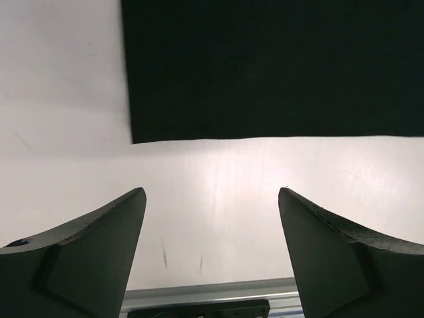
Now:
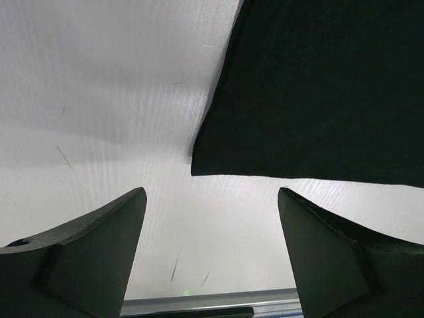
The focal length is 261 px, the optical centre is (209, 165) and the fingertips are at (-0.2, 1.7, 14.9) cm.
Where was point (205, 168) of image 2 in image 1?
[146, 136]
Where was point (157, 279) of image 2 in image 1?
[149, 267]
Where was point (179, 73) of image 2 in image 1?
[89, 45]
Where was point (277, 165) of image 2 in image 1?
[218, 125]
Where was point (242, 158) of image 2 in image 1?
[178, 121]
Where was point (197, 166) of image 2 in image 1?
[137, 134]
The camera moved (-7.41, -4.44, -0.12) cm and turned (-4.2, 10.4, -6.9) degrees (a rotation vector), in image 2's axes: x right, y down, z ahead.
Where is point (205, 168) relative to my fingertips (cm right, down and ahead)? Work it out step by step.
In image 1: (146, 136)
Lens distortion: small
Without the rotation = (146, 136) rotated by (4.2, -10.4, 6.9) degrees = (97, 103)
Shift in x = 97 - 205 = -108 px
Pixels from centre = 97 - 209 = -112 px
Depth = (focal length * move right - pixels from centre * move ahead) / shift = (261 * (-7.41) - (-112) * (-0.12)) / (-108) = (-1934.01 - 13.44) / (-108) = -1947.45 / (-108) = 18.0 cm
Right of the camera = (x - centre x) * depth / focal length = (205 - 209) * 18.0 / 261 = -0.3 cm
Down from the camera = (y - centre y) * depth / focal length = (168 - 165) * 18.0 / 261 = 0.2 cm
From the fingertips = (right, down, depth) - fingertips = (-0.3, 0.2, 18.0) - (-0.2, 1.7, 14.9) = (-0.1, -1.5, 3.1) cm
Between the fingers? no
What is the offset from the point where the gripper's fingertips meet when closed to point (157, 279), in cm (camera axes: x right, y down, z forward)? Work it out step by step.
In image 1: (149, 267)
Lens distortion: small
Without the rotation = (149, 267) rotated by (4.2, -10.4, 6.9) degrees = (87, 240)
Shift in x = 87 - 157 = -70 px
Pixels from centre = 87 - 209 = -122 px
Depth = (focal length * move right - pixels from centre * move ahead) / shift = (261 * (-7.41) - (-122) * (-0.12)) / (-70) = (-1934.01 - 14.64) / (-70) = -1948.65 / (-70) = 27.8 cm
Right of the camera = (x - centre x) * depth / focal length = (157 - 209) * 27.8 / 261 = -5.5 cm
Down from the camera = (y - centre y) * depth / focal length = (279 - 165) * 27.8 / 261 = 12.1 cm
From the fingertips = (right, down, depth) - fingertips = (-5.5, 12.1, 27.8) - (-0.2, 1.7, 14.9) = (-5.3, 10.4, 12.9) cm
Between the fingers? no
